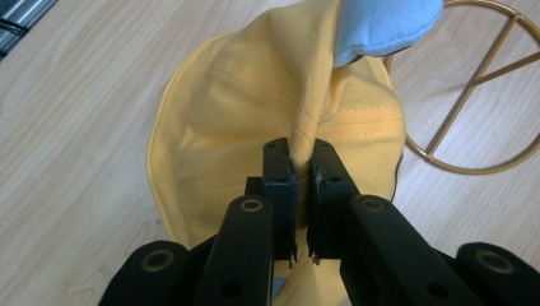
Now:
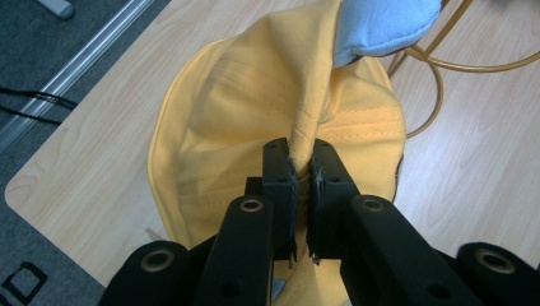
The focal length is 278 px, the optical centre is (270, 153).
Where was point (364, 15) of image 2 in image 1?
moved
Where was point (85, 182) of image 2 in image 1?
[11, 190]
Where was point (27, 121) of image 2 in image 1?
out of view
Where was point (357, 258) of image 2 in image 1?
on the gripper
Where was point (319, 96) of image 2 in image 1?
moved
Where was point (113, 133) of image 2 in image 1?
[54, 117]
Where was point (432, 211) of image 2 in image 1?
hidden
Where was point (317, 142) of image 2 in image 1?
moved
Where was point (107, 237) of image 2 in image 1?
[43, 274]
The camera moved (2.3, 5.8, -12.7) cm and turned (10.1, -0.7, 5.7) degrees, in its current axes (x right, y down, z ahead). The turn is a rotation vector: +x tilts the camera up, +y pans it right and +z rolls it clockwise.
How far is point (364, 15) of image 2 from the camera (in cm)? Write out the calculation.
Same point in image 1: it moved, so can't triangulate
Depth ≈ 9.4 cm
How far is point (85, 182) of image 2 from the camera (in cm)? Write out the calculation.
Same point in image 1: (11, 190)
Lens distortion: small
With the camera's turn undone = (11, 190) rotated by (-10.1, 0.7, -5.7) degrees = (13, 268)
Disparity in y = 268 - 182 = 86 px
Pixels from centre = 268 - 153 = 115 px
Depth = (focal length * move down - pixels from centre * move ahead) / disparity = (278 * 5.8 - 115 * (-12.7)) / 86 = (1612.4 - (-1460.5)) / 86 = 3072.9 / 86 = 35.7 cm
